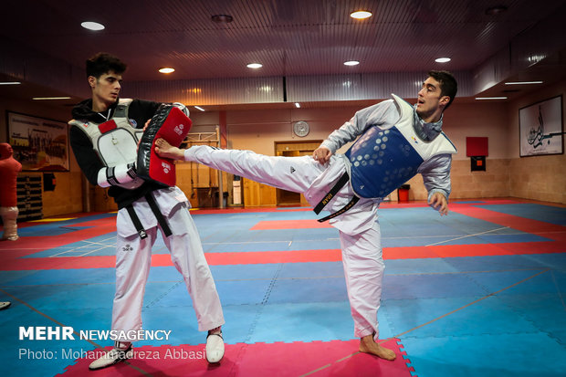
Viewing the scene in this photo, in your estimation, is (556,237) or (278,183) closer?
(278,183)

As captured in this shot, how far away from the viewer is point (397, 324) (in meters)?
3.01

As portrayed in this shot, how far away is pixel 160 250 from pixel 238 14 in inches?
184

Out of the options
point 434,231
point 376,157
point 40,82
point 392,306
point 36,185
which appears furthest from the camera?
point 36,185

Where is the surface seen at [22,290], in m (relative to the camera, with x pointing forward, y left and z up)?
(4.23, 2.80, -1.10)

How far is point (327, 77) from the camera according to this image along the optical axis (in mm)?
12812

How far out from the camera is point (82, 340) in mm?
2875

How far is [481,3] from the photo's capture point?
289 inches

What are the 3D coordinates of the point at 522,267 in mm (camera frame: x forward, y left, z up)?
(4469, -2719, -901)

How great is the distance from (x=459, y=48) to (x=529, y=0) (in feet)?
9.58

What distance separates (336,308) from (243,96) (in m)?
10.5

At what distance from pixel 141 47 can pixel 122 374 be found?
8741 mm

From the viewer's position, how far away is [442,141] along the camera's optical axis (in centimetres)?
259

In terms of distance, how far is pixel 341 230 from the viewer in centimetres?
254

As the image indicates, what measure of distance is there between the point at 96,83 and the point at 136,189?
0.73 meters

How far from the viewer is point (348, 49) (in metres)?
10.0

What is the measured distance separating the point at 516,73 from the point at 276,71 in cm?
649

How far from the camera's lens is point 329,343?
8.87 ft

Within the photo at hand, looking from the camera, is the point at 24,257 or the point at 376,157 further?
the point at 24,257

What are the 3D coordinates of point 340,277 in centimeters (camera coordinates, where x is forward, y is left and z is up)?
(437, -63, -98)

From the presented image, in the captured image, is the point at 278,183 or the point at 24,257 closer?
the point at 278,183

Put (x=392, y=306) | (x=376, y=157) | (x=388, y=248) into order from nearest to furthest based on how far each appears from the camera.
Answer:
(x=376, y=157), (x=392, y=306), (x=388, y=248)

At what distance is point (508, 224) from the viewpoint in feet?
25.8
